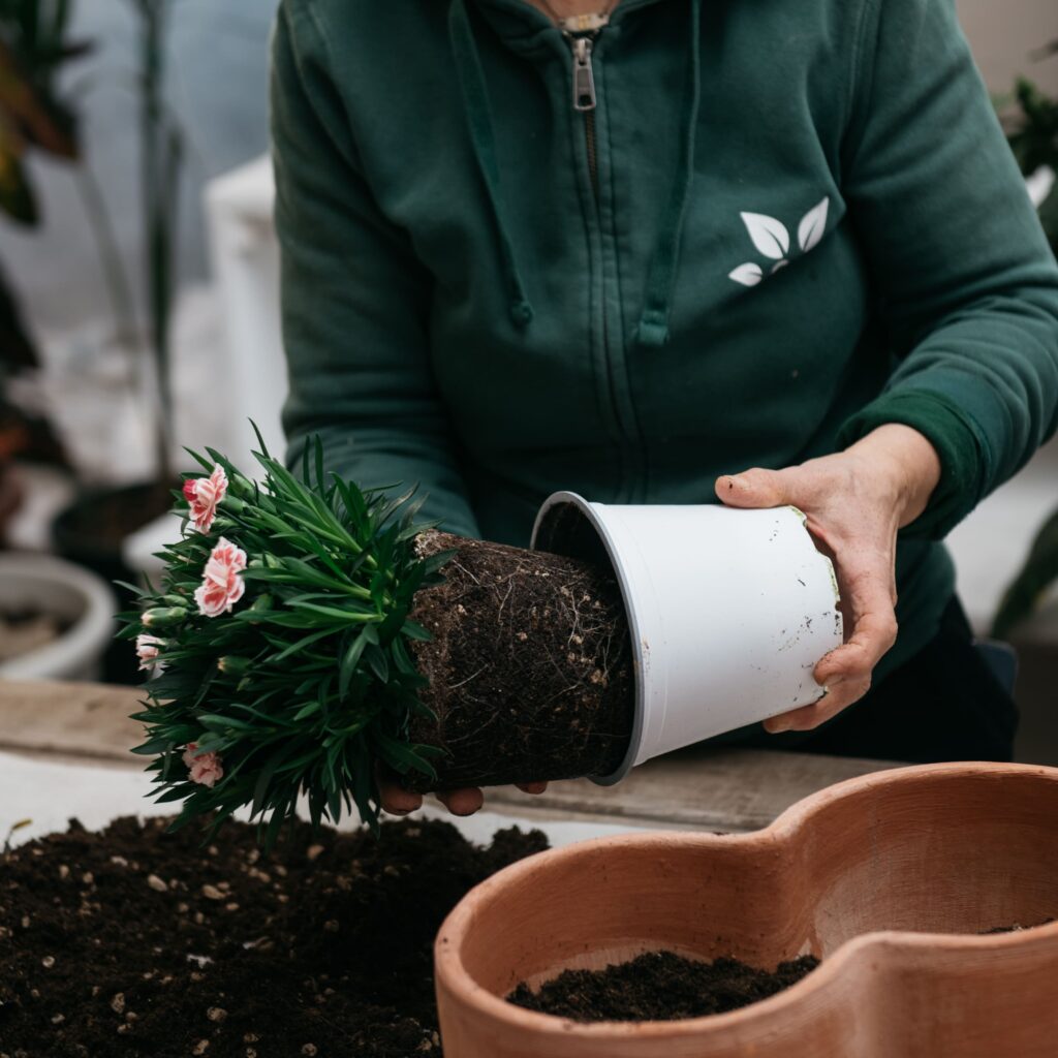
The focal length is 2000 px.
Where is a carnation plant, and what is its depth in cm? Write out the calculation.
Location: (362, 654)
Opposite edges: (121, 632), (628, 679)
Size in pixels = √((628 - 121)² + (679 - 632)²) = 509 px
True size ≈ 22.9 cm
Depth = focal length × true size / size in pixels = 2000 × 22.9 / 509 = 90.0 cm
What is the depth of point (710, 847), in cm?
85.6
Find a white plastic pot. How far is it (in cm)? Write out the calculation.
Location: (707, 611)
Opposite edges: (559, 492), (810, 702)
Size in pixels = √((810 - 559)² + (702 - 492)²) = 327 px
True size ≈ 15.0 cm
Depth = focal length × true size / size in pixels = 2000 × 15.0 / 327 = 91.7 cm
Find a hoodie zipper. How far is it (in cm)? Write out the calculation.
Location: (589, 103)
Opposite edges: (577, 19), (627, 497)
Size in pixels = √((627 - 577)² + (497 - 19)²) = 481 px
True size ≈ 25.3 cm
Depth = focal length × true size / size in pixels = 2000 × 25.3 / 481 = 105.2 cm
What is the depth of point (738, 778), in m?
1.107
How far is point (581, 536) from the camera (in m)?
1.002
